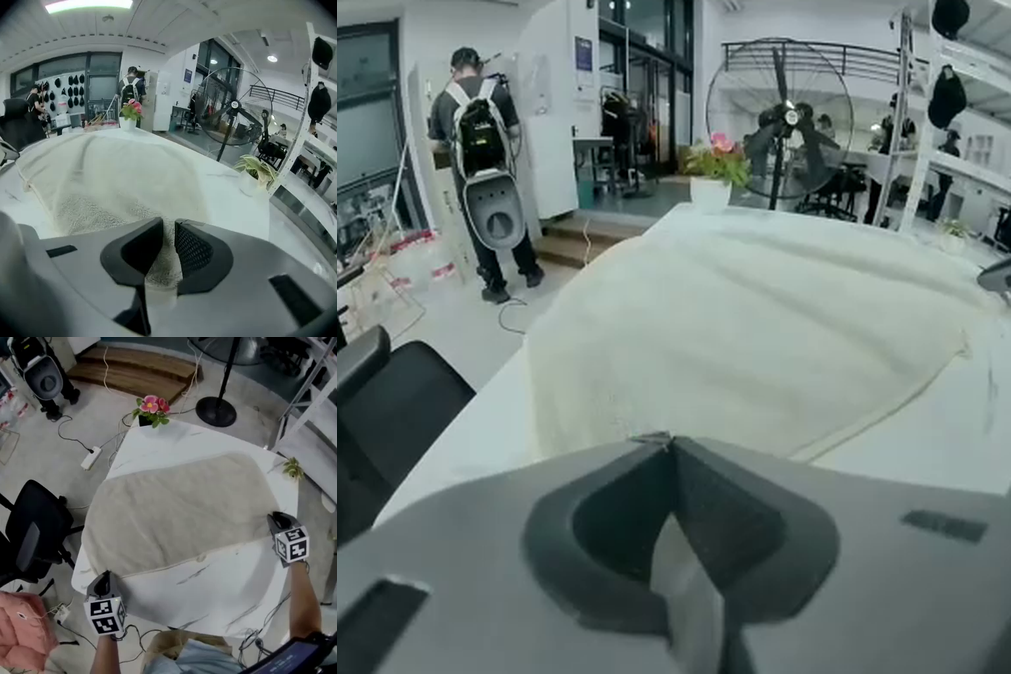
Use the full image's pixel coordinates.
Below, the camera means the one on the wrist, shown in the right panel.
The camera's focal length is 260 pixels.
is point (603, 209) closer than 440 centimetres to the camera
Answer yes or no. yes
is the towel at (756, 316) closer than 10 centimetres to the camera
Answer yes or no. no
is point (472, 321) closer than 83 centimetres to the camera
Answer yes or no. no
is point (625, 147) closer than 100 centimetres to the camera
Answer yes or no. no
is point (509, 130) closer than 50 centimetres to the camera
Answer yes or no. no
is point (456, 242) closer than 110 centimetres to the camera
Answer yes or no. no
